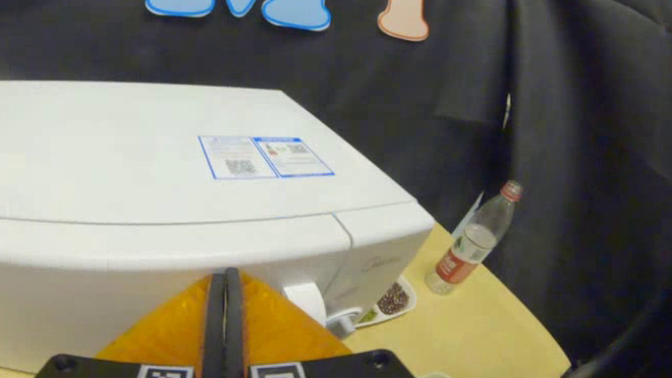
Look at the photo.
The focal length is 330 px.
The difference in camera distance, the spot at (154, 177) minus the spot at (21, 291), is 0.071m.
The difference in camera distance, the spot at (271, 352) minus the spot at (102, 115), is -0.117m.
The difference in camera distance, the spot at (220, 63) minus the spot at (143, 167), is 0.322m.
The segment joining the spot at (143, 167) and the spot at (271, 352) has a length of 0.147m.
